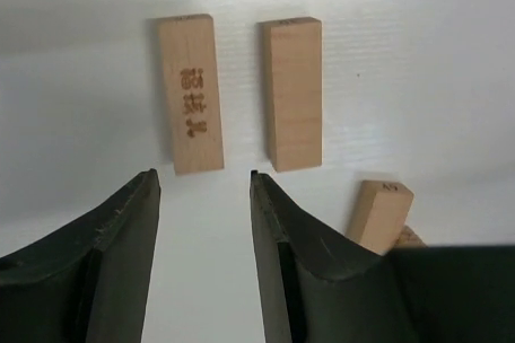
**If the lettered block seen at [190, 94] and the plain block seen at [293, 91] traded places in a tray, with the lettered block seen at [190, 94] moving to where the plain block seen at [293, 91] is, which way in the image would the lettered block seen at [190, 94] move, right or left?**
right

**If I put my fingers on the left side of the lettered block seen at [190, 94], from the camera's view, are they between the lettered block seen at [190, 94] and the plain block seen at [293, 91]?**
no

